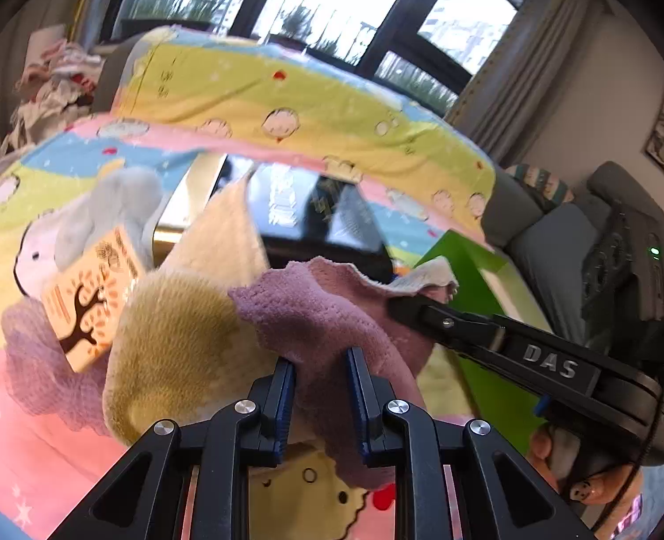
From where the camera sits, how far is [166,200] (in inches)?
6.73

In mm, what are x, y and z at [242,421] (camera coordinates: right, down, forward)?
(-26, 43, 67)

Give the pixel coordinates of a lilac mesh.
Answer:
(37,358)

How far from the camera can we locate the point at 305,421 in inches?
4.34

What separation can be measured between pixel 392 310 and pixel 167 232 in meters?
0.125

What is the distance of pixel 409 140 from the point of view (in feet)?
1.904

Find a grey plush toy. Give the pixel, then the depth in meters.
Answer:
[113, 207], 0.141 meters

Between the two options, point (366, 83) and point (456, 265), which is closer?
point (456, 265)

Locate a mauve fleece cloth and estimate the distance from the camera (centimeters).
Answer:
(325, 309), 11.4 centimeters

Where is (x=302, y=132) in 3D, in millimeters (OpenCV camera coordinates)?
(-58, -286, 514)

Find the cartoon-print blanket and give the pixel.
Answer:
(37, 447)

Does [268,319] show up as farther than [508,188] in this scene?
No

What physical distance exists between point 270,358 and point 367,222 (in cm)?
12.4

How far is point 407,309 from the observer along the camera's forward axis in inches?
5.16

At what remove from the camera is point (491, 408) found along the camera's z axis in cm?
21.0

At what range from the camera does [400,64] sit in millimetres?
997

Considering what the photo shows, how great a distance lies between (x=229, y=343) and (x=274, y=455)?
53 mm

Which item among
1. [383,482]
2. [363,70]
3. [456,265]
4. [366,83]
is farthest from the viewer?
[363,70]

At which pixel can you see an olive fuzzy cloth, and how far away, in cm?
[179,336], 9.3 cm

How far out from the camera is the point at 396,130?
0.570 metres

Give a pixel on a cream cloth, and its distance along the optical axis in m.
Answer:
(223, 234), 0.122 m

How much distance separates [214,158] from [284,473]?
0.776 feet

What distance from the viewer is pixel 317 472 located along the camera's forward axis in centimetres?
14.4
